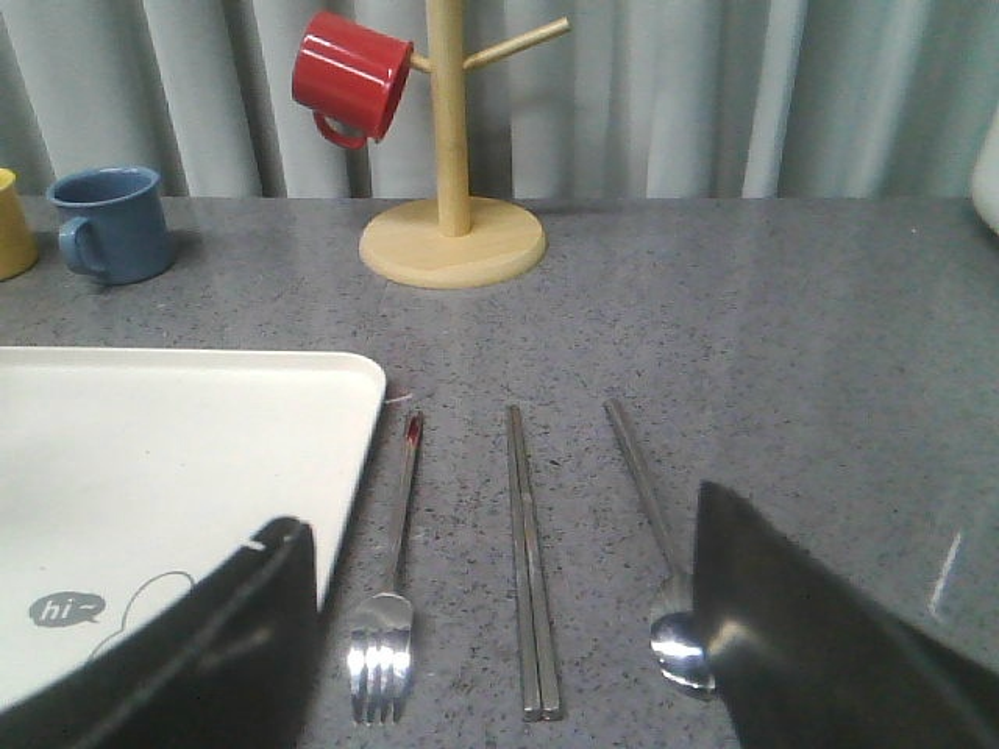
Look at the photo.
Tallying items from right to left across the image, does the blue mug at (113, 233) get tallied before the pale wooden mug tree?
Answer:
No
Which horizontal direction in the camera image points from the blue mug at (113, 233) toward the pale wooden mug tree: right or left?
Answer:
Right
